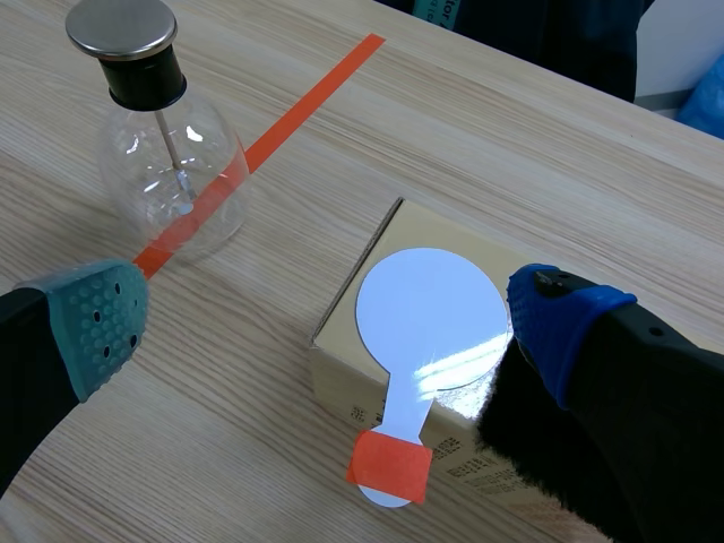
Find the depth of the point at (492, 191).
A: 0.381 m
B: 0.626 m
-> A
Find the depth of the box at (339, 379).
A: 0.207 m
B: 0.455 m
-> A
Find the depth of the point at (35, 467).
A: 0.513 m
B: 0.251 m
-> B
Find the depth of the paddle at (429, 301).
A: 0.128 m
B: 0.078 m
C: 0.210 m
-> C
Find the depth of the point at (22, 265).
A: 0.486 m
B: 0.754 m
C: 0.313 m
D: 1.170 m
-> C
Find the depth of the point at (666, 298).
A: 0.179 m
B: 0.342 m
-> B
What's the z-distance of the point at (206, 301) from the camera?
A: 0.111 m
B: 0.312 m
C: 0.186 m
-> B
Give the depth of the point at (269, 190) relative to the camera.
A: 0.364 m
B: 0.674 m
-> A
